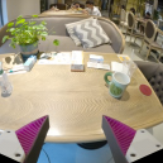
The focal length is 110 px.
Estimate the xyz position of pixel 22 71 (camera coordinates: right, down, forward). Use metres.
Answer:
(-0.353, -0.057, 0.590)

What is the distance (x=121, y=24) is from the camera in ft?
11.083

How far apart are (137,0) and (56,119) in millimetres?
7137

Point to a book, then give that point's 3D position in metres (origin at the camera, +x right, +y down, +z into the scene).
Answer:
[92, 61], at (0.075, -0.132, 0.715)

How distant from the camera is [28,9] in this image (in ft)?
6.827

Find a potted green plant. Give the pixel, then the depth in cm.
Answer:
[23,35], 55.9 cm

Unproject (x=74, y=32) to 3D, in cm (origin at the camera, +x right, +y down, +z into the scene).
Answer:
(-9.8, -66.4, 138.8)

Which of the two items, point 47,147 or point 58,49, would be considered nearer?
point 47,147

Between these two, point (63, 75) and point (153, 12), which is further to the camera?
point (153, 12)

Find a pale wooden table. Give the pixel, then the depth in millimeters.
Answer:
(61,99), 480 millimeters

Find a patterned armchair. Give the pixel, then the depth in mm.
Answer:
[162, 84], 841 mm

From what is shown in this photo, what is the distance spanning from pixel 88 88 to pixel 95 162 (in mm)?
797

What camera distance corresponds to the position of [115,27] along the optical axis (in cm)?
134.3

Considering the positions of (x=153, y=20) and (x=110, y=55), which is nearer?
(x=110, y=55)

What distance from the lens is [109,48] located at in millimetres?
1360

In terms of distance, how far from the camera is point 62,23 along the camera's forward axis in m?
1.437

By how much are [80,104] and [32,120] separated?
0.698ft

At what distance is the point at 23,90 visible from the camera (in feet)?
1.604

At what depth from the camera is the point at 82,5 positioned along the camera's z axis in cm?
321.6

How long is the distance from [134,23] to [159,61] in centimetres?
123.8

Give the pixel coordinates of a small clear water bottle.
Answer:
[5,82]

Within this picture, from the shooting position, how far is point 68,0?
12.022 feet
